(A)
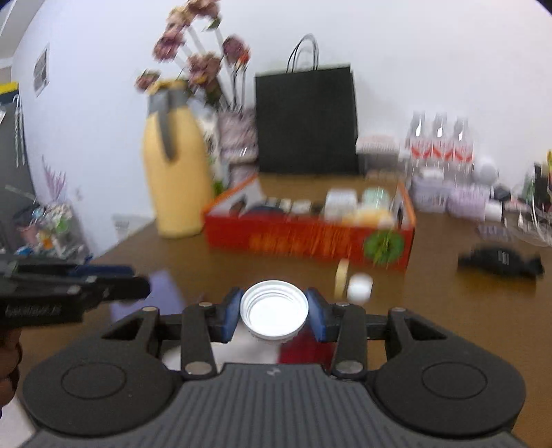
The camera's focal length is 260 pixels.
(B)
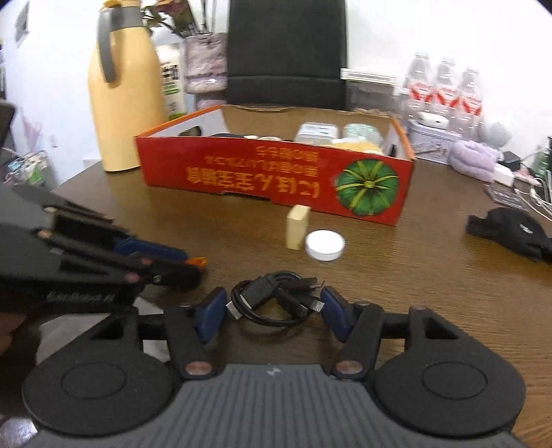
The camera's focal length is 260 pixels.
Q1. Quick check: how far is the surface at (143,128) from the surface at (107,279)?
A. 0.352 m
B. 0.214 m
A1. A

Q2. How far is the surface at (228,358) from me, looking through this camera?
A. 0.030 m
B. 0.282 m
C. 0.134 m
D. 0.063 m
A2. C

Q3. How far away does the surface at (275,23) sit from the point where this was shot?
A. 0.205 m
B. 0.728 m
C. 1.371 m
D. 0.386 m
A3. D

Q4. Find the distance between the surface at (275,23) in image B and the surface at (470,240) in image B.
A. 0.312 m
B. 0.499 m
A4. B

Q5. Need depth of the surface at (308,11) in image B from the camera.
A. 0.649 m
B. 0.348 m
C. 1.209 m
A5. B

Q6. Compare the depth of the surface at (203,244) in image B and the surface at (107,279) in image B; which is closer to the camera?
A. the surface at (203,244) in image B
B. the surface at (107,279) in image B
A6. B

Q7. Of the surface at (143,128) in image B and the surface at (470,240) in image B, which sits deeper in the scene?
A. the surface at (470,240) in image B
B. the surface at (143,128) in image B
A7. B

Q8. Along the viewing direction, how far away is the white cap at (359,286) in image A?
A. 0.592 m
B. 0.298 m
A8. B

